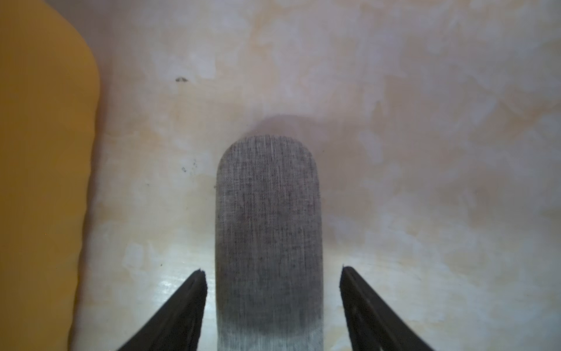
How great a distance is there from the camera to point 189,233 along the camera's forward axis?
13.4cm

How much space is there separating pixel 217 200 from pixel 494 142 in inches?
8.05

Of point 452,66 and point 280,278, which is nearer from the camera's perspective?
point 280,278

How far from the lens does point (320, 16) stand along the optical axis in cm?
14.3

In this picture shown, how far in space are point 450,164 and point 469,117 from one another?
3.7 centimetres

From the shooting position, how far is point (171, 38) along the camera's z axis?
0.446ft

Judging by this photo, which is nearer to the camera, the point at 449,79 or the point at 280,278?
the point at 280,278

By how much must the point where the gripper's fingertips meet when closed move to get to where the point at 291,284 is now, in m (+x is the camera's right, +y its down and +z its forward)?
(0.008, 0.002, 0.004)

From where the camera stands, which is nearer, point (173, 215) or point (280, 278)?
point (280, 278)

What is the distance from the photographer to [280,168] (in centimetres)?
10.5

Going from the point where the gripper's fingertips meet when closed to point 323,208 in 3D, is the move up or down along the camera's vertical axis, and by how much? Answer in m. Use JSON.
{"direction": "up", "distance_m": 0.026}

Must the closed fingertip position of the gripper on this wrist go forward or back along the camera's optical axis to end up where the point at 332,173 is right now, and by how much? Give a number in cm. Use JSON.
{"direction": "forward", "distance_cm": 4.6}

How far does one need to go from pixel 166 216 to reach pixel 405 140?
0.177m

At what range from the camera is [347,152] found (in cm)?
14.2

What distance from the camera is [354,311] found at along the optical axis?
3.45 inches

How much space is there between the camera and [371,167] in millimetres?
143

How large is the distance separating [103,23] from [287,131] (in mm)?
142

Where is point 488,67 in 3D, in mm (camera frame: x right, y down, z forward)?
(163, -74, 149)

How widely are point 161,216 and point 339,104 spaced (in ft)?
0.472

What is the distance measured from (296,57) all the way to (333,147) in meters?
0.065

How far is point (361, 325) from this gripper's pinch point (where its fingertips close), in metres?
0.040

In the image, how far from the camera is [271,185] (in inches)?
4.05

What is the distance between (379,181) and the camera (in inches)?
5.62

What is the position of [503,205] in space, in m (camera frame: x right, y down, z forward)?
(0.171, 0.024, 0.147)

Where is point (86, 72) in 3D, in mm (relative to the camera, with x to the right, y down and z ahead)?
(-104, -51, 108)
